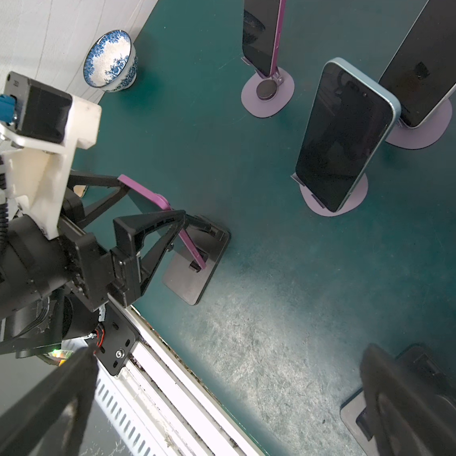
estimated width of the phone at (355, 110) = 6.9 cm.
camera-nearest of the lilac round-base stand at (406, 138) and the phone at (355, 110) = The phone.
